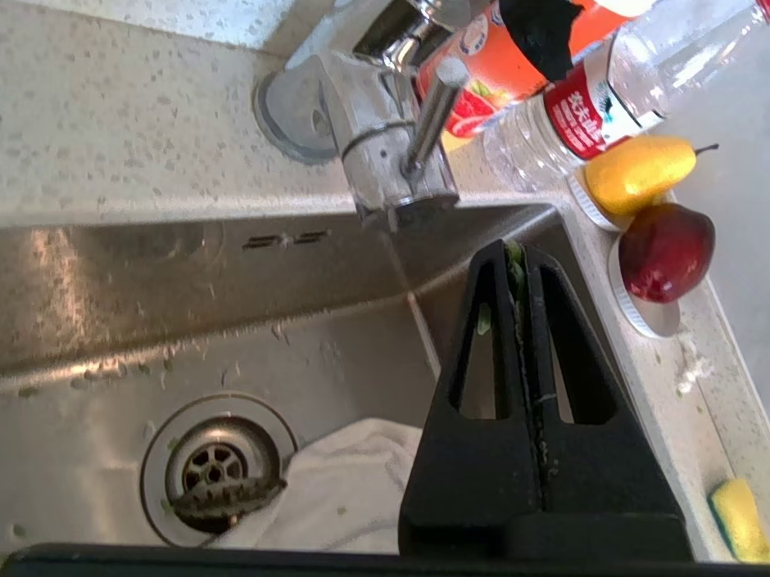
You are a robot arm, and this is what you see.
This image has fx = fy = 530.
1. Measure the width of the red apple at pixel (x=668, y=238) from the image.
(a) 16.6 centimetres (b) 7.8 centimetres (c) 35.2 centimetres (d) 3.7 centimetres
b
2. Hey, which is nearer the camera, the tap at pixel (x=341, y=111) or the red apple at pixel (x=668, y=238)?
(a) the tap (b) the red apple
a
